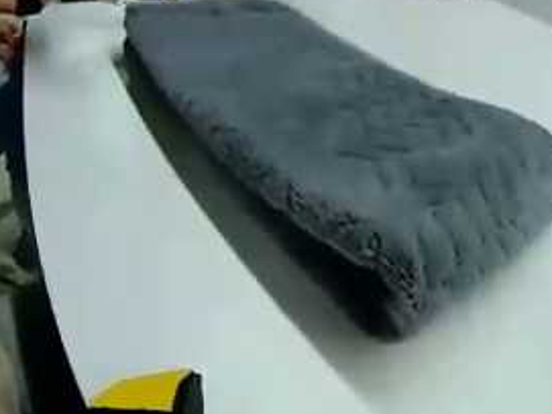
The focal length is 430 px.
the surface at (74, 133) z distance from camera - 10.5 in
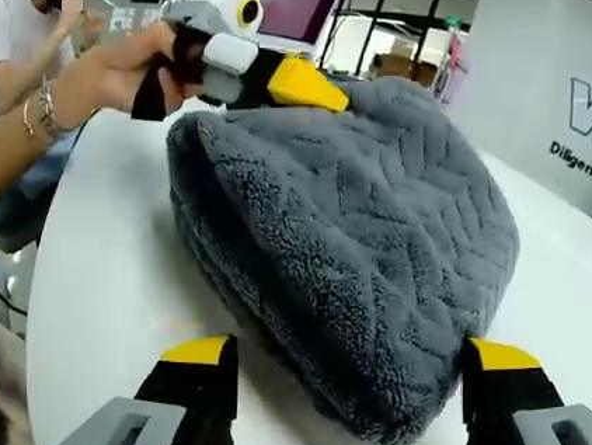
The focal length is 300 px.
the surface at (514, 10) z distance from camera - 61.6 in
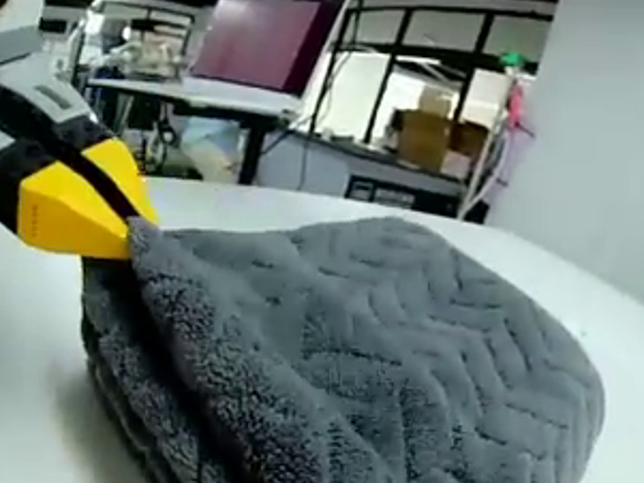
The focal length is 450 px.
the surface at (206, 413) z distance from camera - 4.5 in
